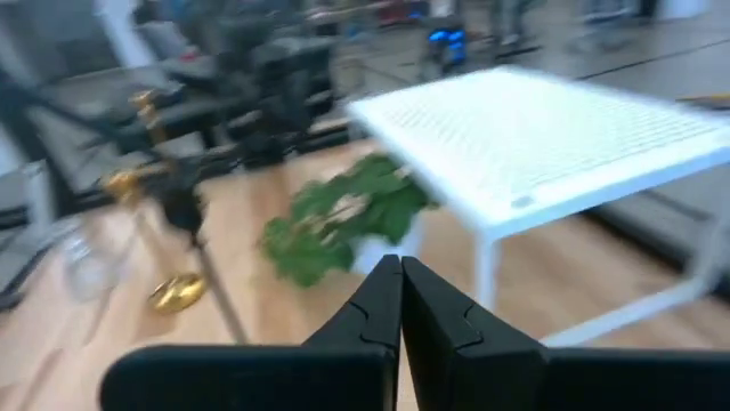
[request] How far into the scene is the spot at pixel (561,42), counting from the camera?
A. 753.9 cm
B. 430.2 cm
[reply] B.
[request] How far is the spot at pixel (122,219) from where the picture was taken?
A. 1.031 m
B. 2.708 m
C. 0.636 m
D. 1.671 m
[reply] C.
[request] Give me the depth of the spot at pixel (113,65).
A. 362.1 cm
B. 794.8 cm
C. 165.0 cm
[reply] A.
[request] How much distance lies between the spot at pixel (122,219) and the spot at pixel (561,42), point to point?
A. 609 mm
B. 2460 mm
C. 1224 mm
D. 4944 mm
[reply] D.
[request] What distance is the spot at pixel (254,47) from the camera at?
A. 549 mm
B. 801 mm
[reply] A.
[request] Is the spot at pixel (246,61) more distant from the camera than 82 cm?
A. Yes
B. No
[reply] B.
